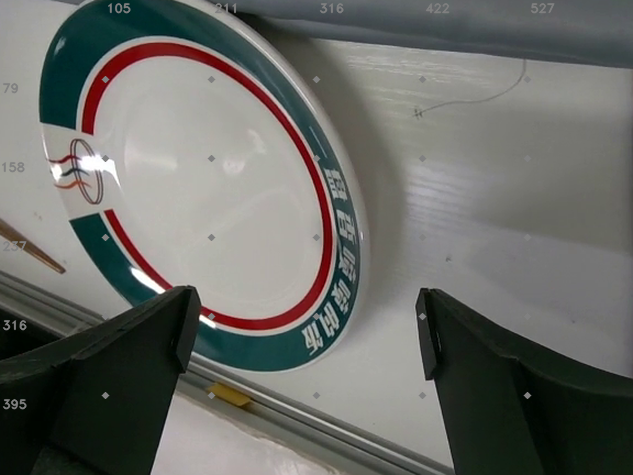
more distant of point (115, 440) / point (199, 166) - point (199, 166)
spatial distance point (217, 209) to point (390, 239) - 9.8 cm
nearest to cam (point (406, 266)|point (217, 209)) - point (406, 266)
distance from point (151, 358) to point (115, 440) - 2.4 cm
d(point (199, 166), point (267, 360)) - 11.4 cm
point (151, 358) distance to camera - 11.8 cm
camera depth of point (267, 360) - 24.4 cm
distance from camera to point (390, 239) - 19.0 cm
